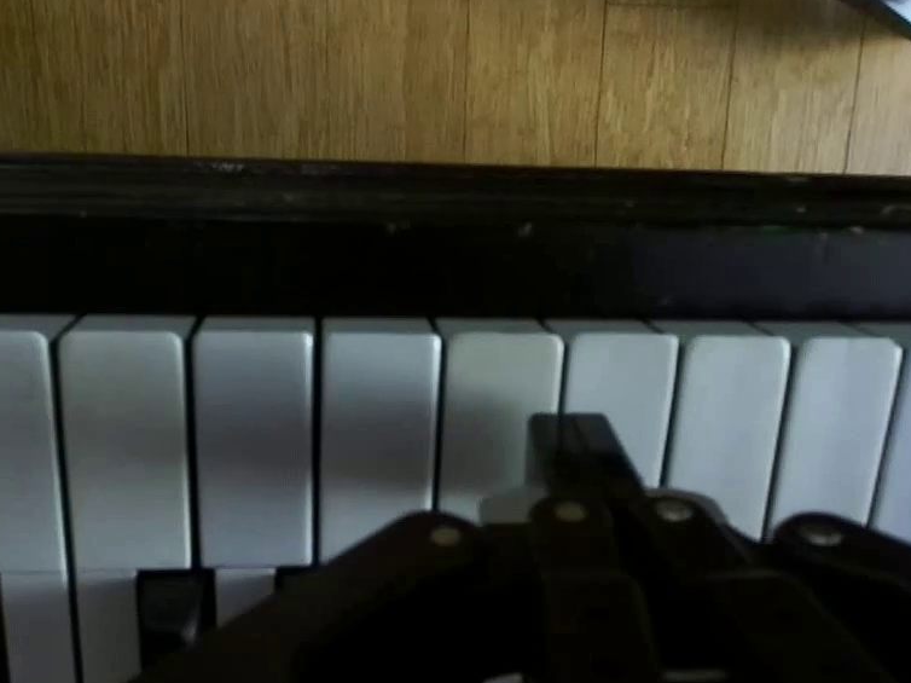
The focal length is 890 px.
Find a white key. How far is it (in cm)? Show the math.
Location: (377, 352)
Edges: (320, 439), (435, 441)
Span in pixels = √((435 − 320)² + (441 − 439)²) = 115 px
True span ≈ 2.2 cm
Depth = focal length × true span ÷ span in pixels = 890 × 2.2 ÷ 115 = 17.0 cm
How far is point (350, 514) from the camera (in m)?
0.173
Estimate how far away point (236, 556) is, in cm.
17.3
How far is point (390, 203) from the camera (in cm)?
18.2
